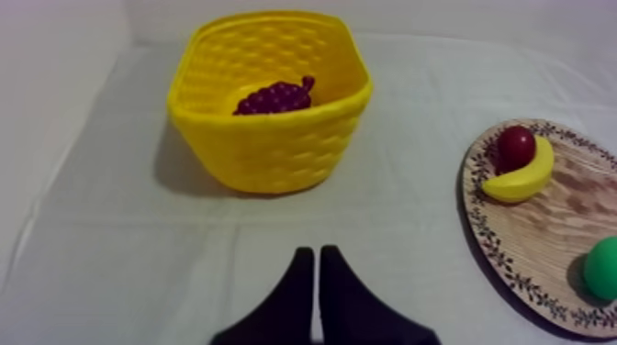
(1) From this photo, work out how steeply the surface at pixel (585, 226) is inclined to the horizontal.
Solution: ~1 deg
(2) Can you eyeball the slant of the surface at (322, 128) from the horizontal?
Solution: ~84 deg
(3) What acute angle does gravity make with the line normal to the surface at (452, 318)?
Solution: ~0 deg
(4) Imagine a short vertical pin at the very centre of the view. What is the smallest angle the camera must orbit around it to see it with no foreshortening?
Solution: ~48 deg
